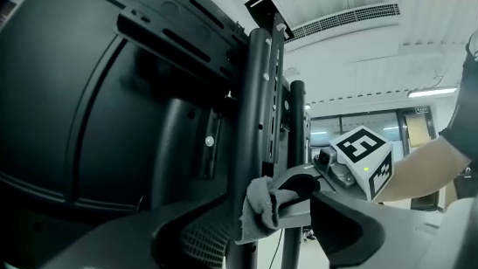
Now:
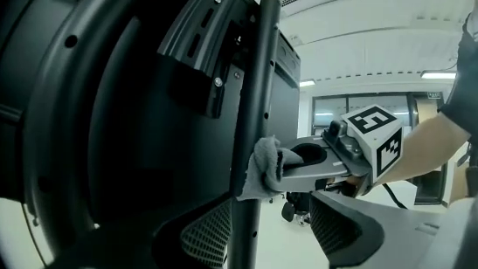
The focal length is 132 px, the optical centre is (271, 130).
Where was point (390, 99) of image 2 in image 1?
[380, 116]
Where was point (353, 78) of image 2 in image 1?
[345, 99]
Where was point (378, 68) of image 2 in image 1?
[368, 90]
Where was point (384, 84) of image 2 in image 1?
[374, 103]
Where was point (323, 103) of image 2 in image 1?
[318, 123]
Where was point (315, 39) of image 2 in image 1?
[312, 70]
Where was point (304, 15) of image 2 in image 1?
[303, 50]
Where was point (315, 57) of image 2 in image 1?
[311, 83]
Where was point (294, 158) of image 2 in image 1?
moved
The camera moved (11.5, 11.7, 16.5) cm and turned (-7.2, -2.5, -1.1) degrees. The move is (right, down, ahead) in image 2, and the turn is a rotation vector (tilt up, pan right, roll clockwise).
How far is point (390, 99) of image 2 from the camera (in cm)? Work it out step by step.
Same point in image 1: (380, 116)
Lens distortion: too large to triangulate
Depth by eye ≈ 270.0 cm
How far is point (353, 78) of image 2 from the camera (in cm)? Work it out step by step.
Same point in image 1: (345, 99)
Lens distortion: too large to triangulate
Depth by eye ≈ 286.9 cm
